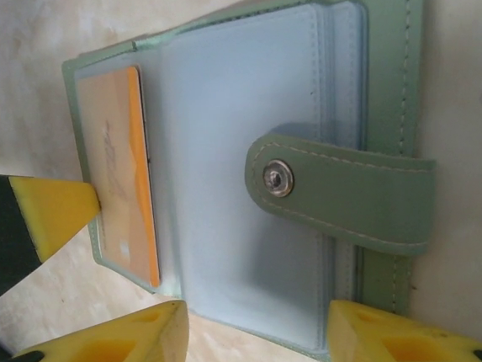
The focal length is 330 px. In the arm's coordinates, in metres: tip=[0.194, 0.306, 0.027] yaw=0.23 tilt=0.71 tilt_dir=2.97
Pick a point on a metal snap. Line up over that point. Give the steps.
Metal snap: pixel (278, 175)
Going straight down, the gripper lands at: (278, 302)
Offset right in the picture ≈ 0.003 m
Offset up in the picture ≈ 0.040 m
Picture right, in the arm's axes = (cos(yaw), sin(yaw)) = (cos(0.23), sin(0.23)) = (0.974, 0.228)
Picture up, in the arm's axes = (-sin(yaw), cos(yaw)) = (-0.228, 0.974)
Move = offset right · picture right + offset up · picture up = 0.003 · (0.974, 0.228) + 0.040 · (-0.228, 0.974) = (-0.006, 0.040) m
Goal = tip + move = (0.194, 0.306) + (-0.006, 0.040) = (0.188, 0.346) m
Distance to move = √((-0.006)² + 0.040²) = 0.040 m
Lined up already (within 0.02 m)? 0.040 ≥ 0.02, so no
